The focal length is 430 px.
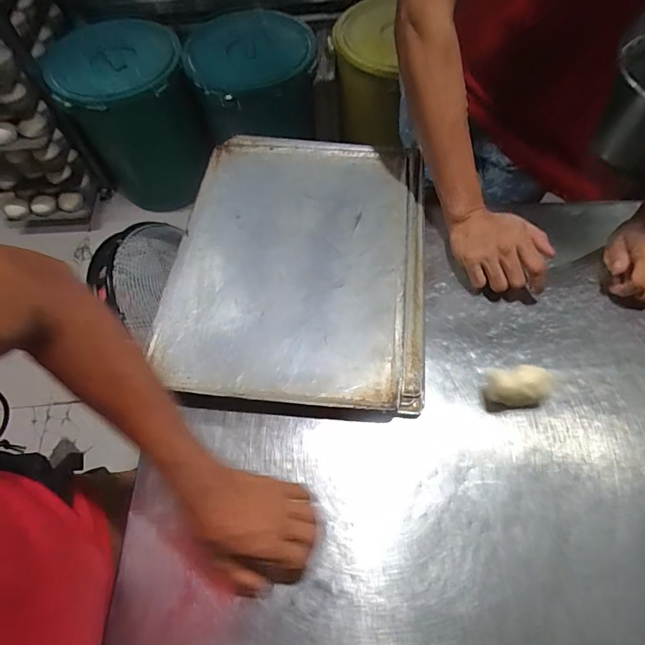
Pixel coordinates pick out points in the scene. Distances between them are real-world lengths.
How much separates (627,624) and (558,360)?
0.288 meters

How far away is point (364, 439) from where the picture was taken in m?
0.532

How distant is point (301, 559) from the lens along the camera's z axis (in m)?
0.424

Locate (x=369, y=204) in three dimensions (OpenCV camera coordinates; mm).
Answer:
(73, -184, 666)

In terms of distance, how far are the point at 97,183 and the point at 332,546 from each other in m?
1.620

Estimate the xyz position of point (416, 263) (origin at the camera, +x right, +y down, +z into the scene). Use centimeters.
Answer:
(13.5, -8.4, 61.3)

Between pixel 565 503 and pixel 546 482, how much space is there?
0.028m

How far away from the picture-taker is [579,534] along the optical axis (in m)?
0.473

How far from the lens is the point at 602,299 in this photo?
60.5 centimetres

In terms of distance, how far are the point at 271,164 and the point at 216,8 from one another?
107.9 centimetres

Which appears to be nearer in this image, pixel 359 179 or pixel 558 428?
pixel 558 428

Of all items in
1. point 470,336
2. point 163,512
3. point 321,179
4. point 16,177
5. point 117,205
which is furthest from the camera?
point 117,205

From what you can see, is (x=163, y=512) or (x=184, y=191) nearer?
(x=163, y=512)

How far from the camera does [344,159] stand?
0.715 m

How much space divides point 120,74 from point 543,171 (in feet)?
4.014

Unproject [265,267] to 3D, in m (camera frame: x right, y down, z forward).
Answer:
(-0.084, -0.081, 0.626)

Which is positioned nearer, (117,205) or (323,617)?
(323,617)

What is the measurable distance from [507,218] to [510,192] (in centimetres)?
40.8

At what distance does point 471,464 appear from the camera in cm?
51.2

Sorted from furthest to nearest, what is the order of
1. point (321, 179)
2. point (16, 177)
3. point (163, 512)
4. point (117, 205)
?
point (117, 205) → point (16, 177) → point (321, 179) → point (163, 512)

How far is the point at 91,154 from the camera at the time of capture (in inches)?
58.94

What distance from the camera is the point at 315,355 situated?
0.550 m

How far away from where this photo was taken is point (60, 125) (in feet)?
4.607
